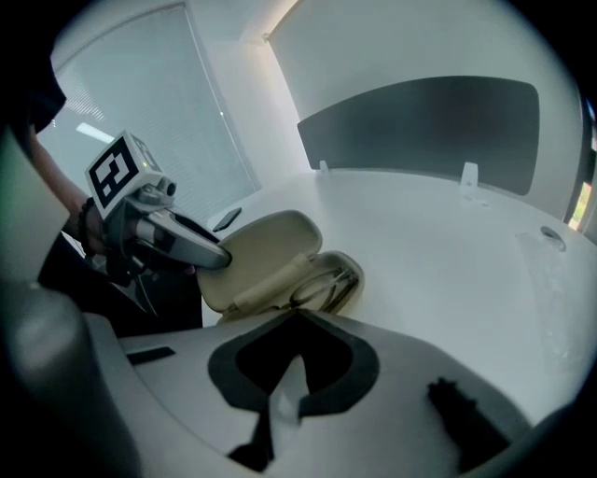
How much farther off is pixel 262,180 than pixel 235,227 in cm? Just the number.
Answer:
38.6
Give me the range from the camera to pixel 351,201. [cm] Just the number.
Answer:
32.0
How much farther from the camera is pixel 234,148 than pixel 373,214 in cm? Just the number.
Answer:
42.1
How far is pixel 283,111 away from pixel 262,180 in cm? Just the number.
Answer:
46.1
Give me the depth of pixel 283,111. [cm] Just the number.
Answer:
70.0
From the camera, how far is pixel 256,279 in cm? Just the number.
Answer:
15.3
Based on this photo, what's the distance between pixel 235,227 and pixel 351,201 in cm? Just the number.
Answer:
35.2
